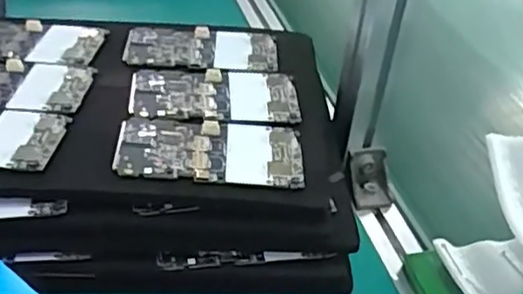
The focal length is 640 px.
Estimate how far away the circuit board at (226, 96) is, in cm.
50.7
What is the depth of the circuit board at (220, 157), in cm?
45.9
